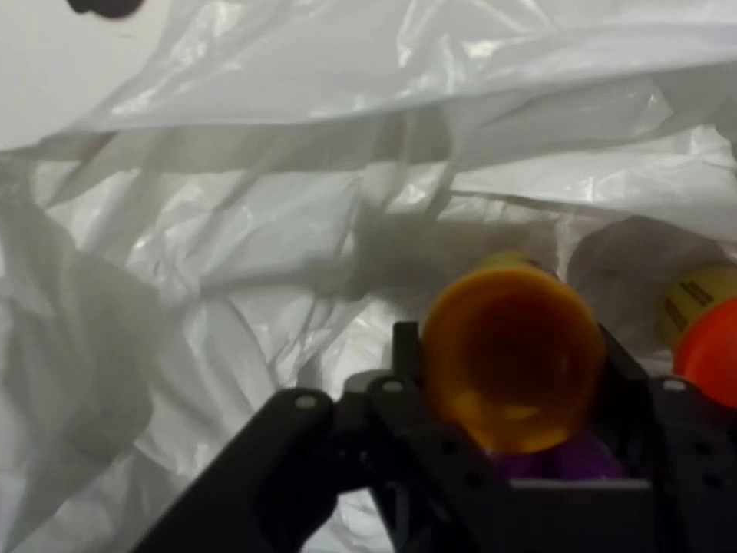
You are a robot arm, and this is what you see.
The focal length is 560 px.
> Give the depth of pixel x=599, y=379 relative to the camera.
14.2 cm
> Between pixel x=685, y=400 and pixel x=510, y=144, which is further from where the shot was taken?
pixel x=510, y=144
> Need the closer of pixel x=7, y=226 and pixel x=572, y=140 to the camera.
pixel x=7, y=226
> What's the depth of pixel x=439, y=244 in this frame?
20.4 cm
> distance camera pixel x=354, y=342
23.2 cm
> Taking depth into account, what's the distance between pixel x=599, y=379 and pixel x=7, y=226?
15.7 cm
